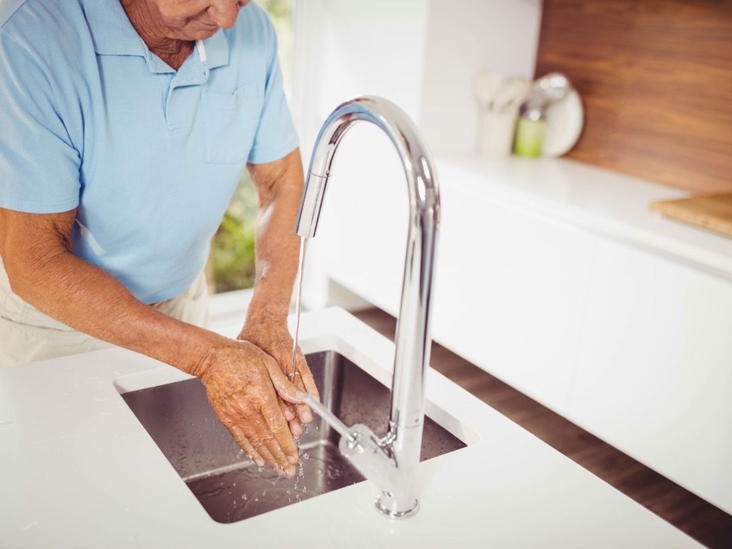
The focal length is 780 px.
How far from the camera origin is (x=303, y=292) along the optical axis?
345 centimetres

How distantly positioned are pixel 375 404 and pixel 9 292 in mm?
695

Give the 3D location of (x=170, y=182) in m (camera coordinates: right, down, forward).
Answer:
(-0.34, -0.16, 1.37)

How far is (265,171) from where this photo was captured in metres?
1.59

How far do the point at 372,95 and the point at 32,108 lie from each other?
0.62m

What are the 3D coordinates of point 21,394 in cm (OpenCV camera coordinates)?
(-48, 17, 110)

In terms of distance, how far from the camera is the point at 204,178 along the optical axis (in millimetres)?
1421

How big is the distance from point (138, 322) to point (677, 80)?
2.03m

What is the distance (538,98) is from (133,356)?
2065mm

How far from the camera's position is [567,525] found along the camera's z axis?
92 cm

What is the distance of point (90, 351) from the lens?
1.32 meters

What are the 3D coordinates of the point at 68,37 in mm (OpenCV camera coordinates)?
(-456, -364, 1206)

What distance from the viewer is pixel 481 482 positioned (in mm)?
983

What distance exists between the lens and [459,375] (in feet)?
9.54

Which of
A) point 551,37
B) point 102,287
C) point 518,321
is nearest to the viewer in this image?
point 102,287

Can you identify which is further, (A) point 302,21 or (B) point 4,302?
(A) point 302,21

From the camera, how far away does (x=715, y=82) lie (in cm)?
242

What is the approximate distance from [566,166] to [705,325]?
40.7 inches

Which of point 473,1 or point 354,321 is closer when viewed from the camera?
point 354,321

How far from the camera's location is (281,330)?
4.19 ft

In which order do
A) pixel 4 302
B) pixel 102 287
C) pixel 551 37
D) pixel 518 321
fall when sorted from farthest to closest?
pixel 551 37 → pixel 518 321 → pixel 4 302 → pixel 102 287

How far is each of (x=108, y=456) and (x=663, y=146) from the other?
2.19 metres

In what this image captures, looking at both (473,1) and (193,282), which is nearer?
(193,282)
